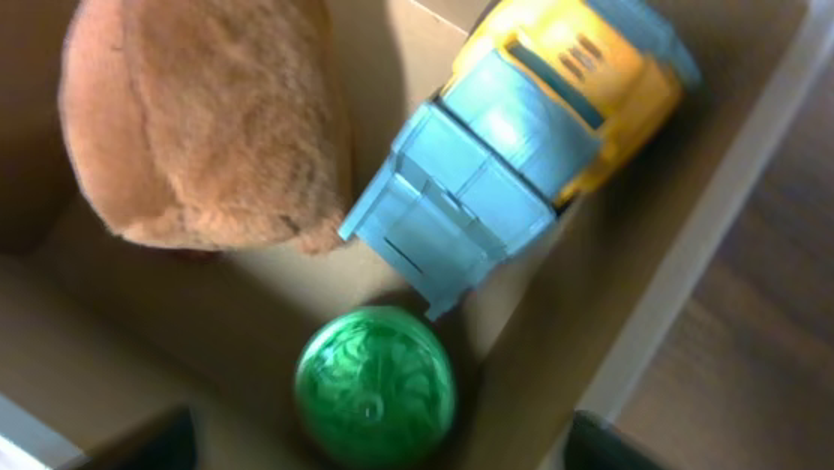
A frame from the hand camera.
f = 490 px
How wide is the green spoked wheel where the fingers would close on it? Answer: around 5.1 centimeters
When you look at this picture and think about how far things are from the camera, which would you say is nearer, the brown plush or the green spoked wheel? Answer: the brown plush
